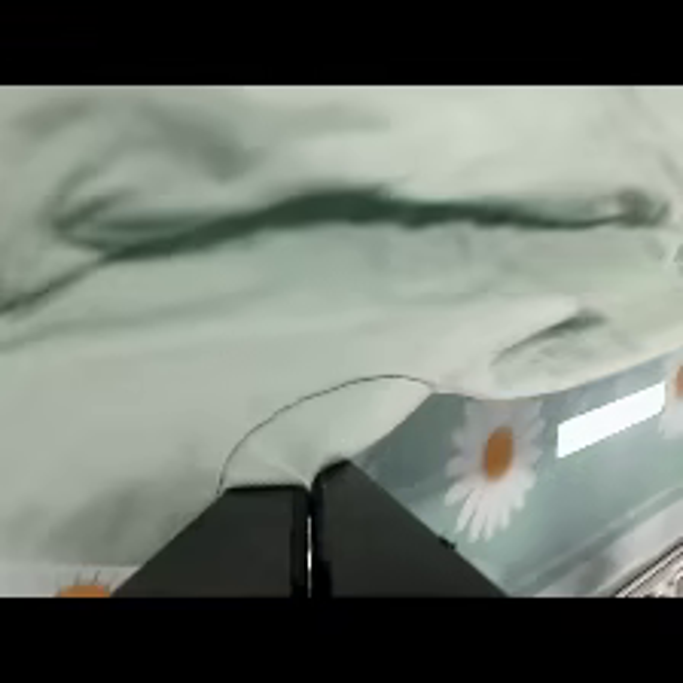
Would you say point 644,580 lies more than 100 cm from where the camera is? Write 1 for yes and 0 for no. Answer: 0
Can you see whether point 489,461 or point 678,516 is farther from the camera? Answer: Point 678,516.
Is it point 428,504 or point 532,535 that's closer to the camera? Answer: Point 428,504.
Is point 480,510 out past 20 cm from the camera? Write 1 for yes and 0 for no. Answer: 1
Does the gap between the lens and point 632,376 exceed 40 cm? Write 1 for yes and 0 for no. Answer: 1
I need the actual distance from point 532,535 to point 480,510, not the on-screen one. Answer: 7.9 cm.
